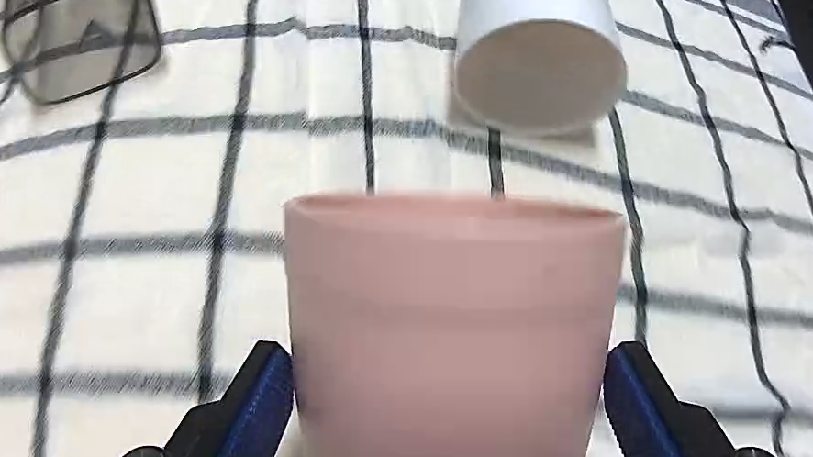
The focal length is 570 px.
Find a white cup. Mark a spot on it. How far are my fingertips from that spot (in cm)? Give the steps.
Where the fingertips would meet: at (446, 356), depth ≈ 13.1 cm
White cup: at (538, 50), depth ≈ 19.9 cm
Ahead = object depth - fingertip depth = 19.9 - 13.1 = 6.8 cm
Right of the fingertips ≈ 3.3 cm
Down from the fingertips ≈ -9.3 cm
Total distance = sqrt(ahead^2 + right^2 + down^2) = sqrt(6.8^2 + 3.3^2 + (-9.3)^2) = 12.0 cm
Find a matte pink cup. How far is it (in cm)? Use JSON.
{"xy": [451, 328], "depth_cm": 8.8}
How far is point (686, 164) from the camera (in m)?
0.253
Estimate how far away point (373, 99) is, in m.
0.236
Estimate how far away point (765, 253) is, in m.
0.239
